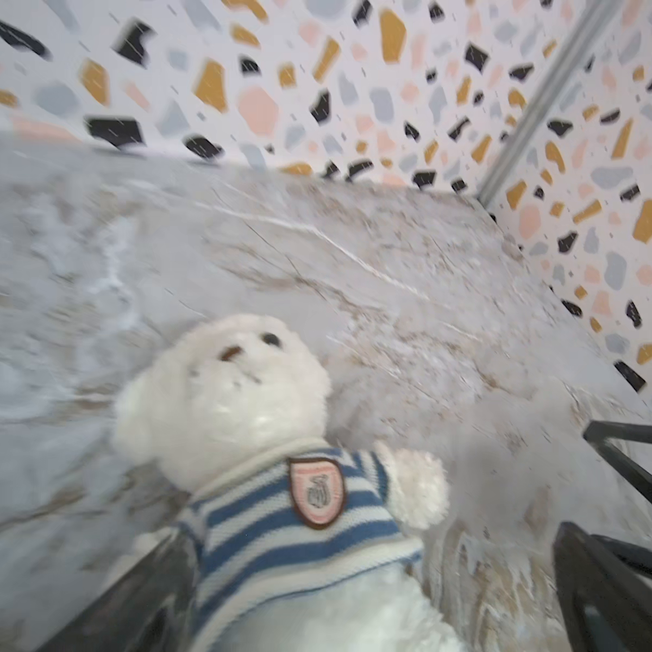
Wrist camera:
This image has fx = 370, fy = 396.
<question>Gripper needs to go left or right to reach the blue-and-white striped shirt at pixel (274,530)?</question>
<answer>left</answer>
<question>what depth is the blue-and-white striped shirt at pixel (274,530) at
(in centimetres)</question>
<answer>roughly 18.1 centimetres</answer>
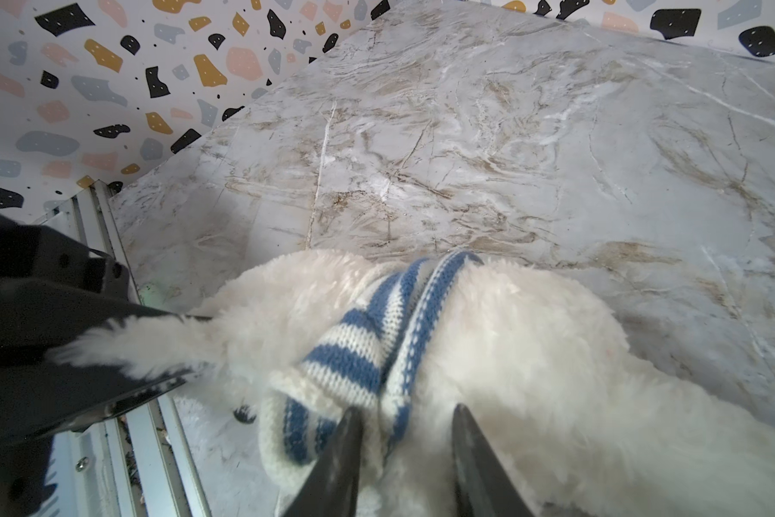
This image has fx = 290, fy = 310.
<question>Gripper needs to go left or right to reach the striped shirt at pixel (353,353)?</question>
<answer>left</answer>
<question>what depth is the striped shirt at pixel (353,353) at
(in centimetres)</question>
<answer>roughly 9.3 centimetres</answer>
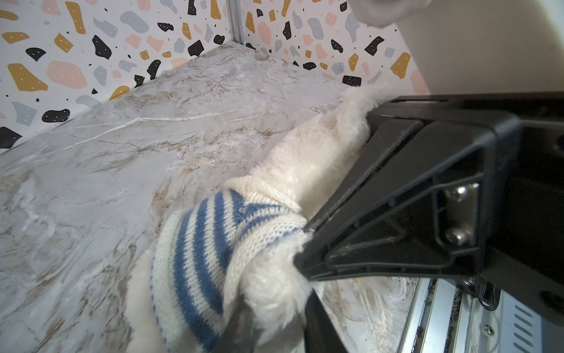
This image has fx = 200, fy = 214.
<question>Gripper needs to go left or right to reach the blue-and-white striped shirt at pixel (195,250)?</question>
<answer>left</answer>
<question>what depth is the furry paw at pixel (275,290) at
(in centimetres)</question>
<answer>roughly 8.0 centimetres</answer>
